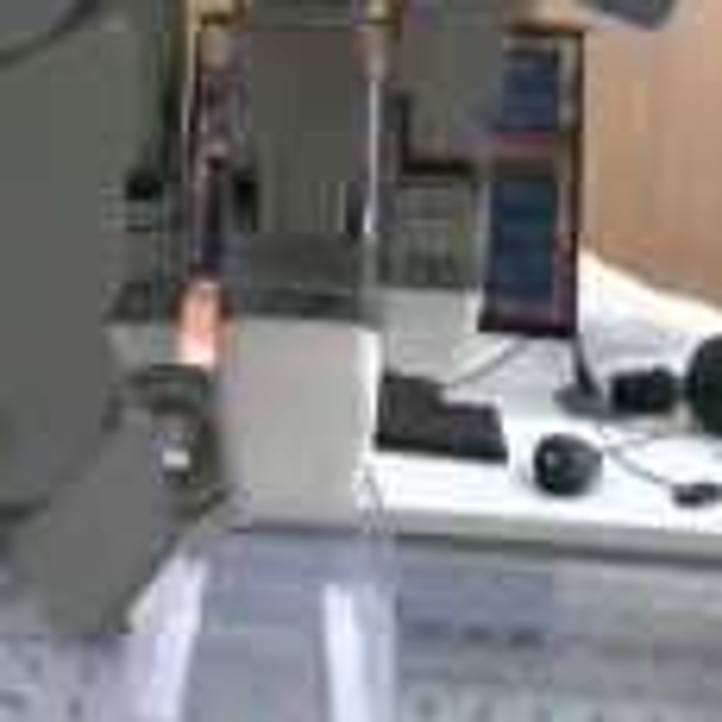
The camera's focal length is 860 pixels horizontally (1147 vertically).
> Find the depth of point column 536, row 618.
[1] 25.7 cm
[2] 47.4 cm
2
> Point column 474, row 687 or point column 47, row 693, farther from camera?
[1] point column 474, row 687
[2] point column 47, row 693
1
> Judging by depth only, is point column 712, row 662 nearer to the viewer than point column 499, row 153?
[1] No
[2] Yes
2
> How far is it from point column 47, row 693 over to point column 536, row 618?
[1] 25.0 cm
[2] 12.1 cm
1
